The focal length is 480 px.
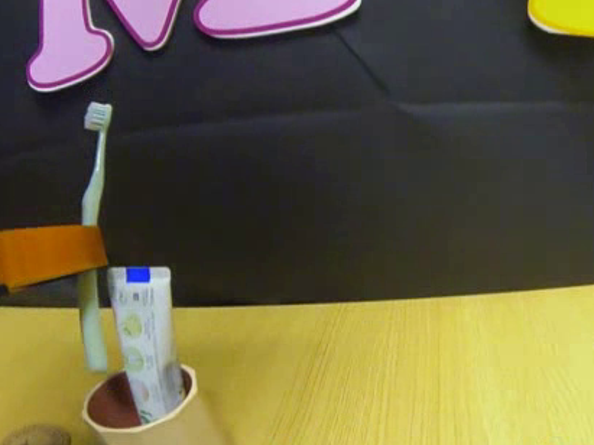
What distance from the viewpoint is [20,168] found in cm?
52.9

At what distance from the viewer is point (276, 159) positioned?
1.502 ft

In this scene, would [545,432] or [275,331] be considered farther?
[275,331]

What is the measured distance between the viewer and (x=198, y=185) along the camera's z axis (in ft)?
1.615

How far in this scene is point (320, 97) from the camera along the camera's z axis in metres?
0.417

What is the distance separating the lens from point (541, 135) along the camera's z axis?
38.3cm

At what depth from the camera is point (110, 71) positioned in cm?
44.1

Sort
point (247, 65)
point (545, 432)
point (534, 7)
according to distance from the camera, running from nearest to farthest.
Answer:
1. point (545, 432)
2. point (534, 7)
3. point (247, 65)

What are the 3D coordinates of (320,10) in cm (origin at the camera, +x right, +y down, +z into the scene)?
(1.0, -21.4, 37.7)

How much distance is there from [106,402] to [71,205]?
35.1 centimetres

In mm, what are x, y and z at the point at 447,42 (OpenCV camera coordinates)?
(123, -184, 368)

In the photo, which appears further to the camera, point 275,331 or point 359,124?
point 275,331

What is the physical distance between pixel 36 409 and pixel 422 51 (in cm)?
55.1

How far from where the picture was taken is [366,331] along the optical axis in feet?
1.504

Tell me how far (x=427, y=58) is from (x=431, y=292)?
288 mm

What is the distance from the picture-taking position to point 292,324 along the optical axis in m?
0.510

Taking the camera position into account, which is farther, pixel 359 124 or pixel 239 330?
pixel 239 330

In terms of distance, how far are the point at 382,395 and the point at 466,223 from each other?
0.216m

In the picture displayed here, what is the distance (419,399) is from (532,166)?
0.877 ft

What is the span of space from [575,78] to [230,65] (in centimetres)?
32.1

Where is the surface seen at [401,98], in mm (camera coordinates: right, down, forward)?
(90, -129, 401)

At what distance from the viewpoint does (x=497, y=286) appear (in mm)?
477

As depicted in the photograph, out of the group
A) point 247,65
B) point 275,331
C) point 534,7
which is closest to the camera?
point 534,7
